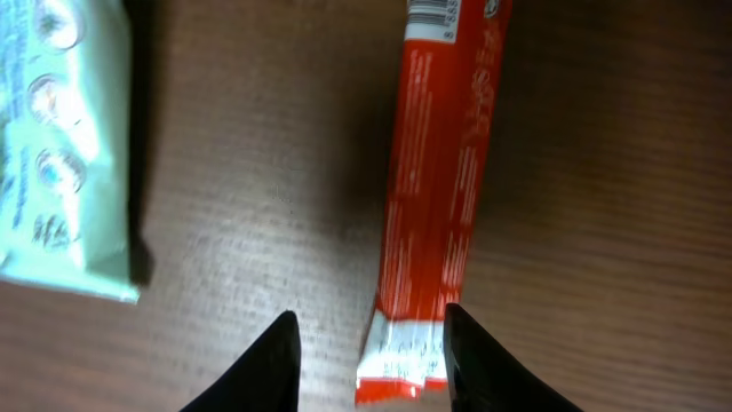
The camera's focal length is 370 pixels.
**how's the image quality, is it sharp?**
it's fairly soft and blurry, with some bright reflections on the surface.

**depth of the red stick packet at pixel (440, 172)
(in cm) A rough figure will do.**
About 11 cm

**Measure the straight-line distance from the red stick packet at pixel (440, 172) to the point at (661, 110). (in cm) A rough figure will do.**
About 8 cm

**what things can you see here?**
a slim red packet, part of a pale green packet, two black gripper fingers and a brown surface.

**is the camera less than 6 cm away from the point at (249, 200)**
No

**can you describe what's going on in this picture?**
a gripper with two black fingers is positioned over a brown wood-look surface, near the end of a long thin red packet, with part of a pale green packet on the left.

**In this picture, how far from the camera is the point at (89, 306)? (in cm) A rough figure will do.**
About 13 cm

